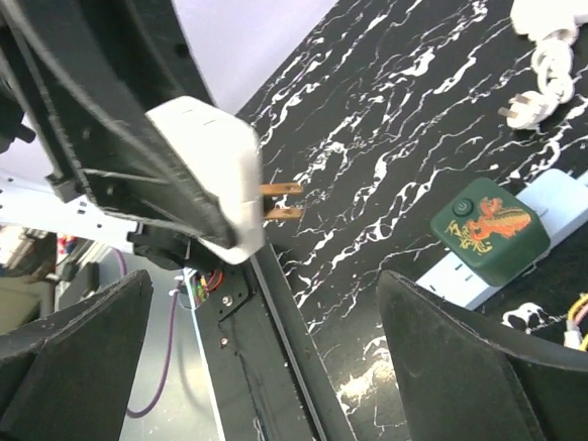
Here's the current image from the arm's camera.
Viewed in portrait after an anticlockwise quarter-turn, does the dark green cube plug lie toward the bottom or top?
top
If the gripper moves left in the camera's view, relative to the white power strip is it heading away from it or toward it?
away from it
